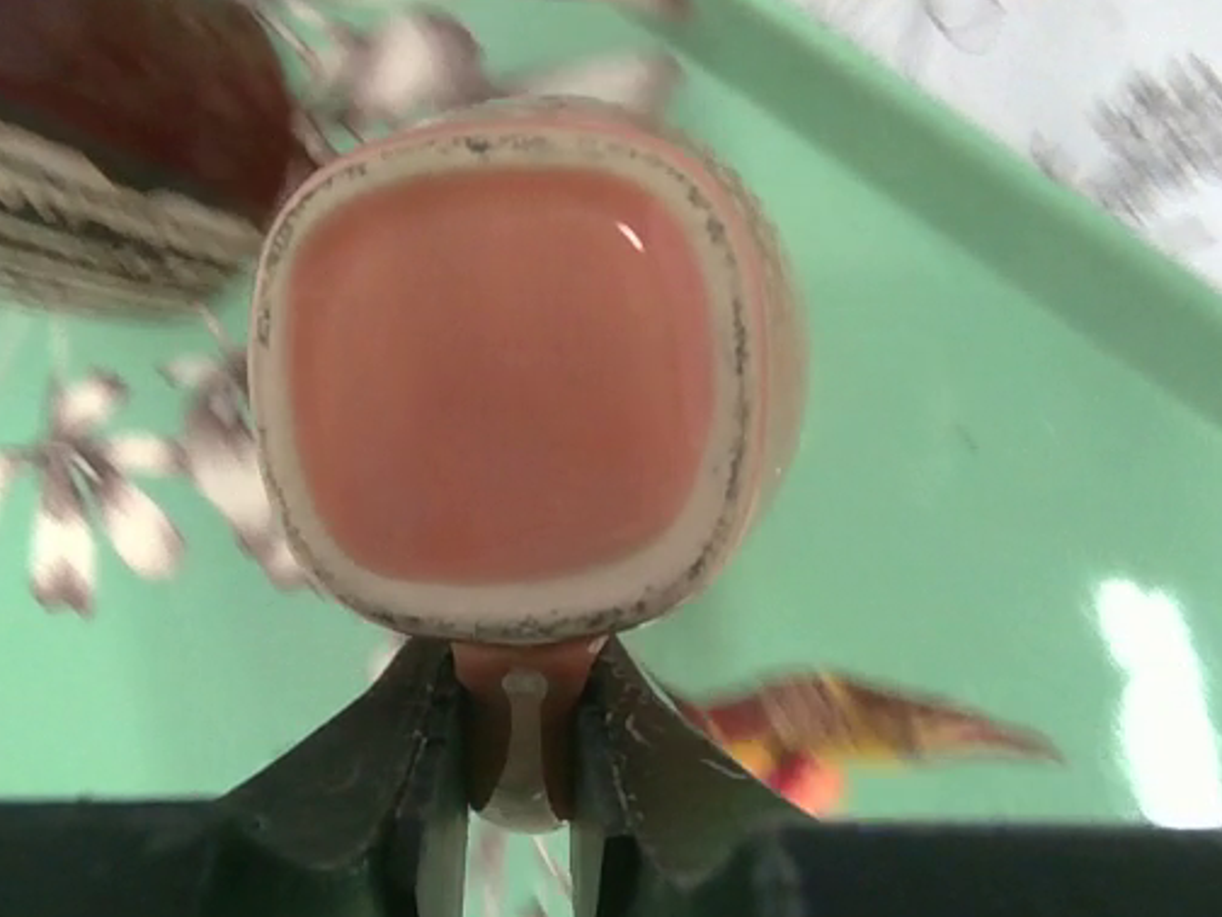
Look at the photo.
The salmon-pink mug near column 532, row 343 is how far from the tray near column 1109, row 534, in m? 0.116 m
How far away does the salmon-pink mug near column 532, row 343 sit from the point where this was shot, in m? 0.085 m
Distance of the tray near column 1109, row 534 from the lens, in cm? 15.8 cm
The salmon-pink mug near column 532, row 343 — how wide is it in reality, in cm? 4.7 cm
